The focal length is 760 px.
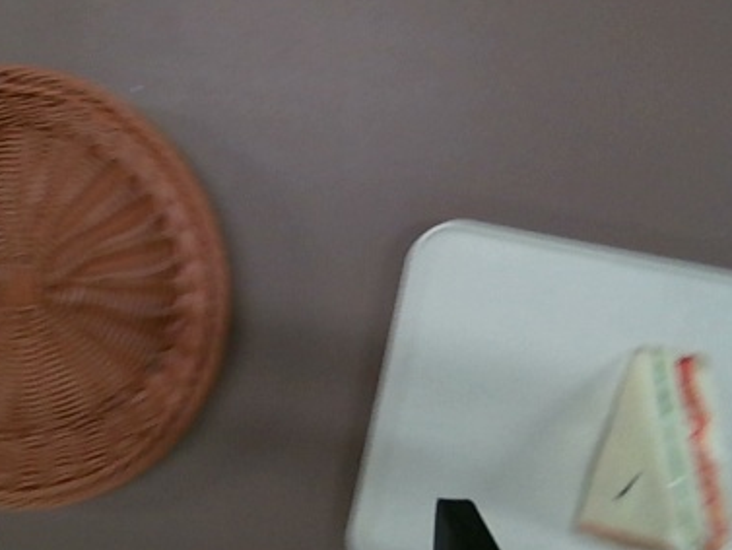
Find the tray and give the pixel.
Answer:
[484, 395]

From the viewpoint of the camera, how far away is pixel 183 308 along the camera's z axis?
1.654 ft

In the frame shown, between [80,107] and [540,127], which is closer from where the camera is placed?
[80,107]

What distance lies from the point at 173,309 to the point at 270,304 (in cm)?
6.9

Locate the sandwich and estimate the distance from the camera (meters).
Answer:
(659, 453), 0.565 meters

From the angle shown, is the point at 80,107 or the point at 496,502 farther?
the point at 496,502

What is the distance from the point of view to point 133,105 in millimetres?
510

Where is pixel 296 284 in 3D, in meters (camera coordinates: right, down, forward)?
(-0.051, 0.007, 0.534)

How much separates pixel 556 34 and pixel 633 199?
126 mm

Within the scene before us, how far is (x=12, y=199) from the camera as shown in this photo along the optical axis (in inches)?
19.68

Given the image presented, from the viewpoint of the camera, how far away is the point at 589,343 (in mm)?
553

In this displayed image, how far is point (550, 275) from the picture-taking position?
0.55m

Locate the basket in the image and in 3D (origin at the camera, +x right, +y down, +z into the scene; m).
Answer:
[8, 286], at (-0.253, 0.008, 0.507)

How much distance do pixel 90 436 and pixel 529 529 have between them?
0.32m

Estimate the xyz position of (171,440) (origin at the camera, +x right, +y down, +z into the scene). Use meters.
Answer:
(-0.130, 0.110, 0.491)

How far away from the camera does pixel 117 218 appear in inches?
19.94

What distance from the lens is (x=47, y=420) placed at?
0.52 metres

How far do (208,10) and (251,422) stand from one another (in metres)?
0.29

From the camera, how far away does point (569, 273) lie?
54.6cm

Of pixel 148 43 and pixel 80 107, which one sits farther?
pixel 148 43
